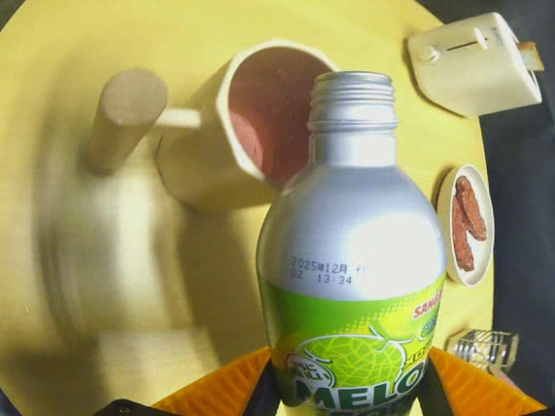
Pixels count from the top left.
| point (442, 183) vs the uncapped silver-and-green bottle at (350, 273) closest | the uncapped silver-and-green bottle at (350, 273) |
| nearer item, point (381, 286) vs point (460, 174) | point (381, 286) |
| estimated 3D distance, point (543, 301) to the uncapped silver-and-green bottle at (350, 273) | 71.8 cm |
| point (550, 50) minus point (199, 193) depth | 25.7 cm |
| spatial distance point (442, 183) to point (550, 50) | 55.2 cm |
| estimated depth of point (364, 292) | 7.7 cm |
| distance from camera to point (543, 301) | 48.5 cm |
